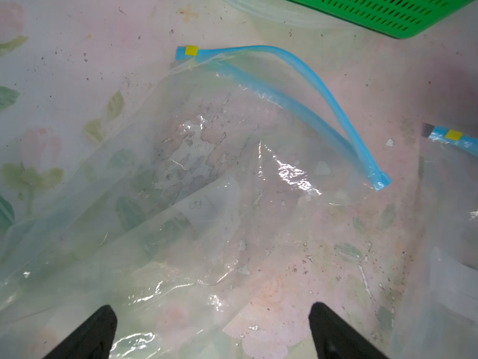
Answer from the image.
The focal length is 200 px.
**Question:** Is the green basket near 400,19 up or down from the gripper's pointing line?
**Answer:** up

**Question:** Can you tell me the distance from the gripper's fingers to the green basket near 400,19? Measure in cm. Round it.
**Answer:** about 36 centimeters

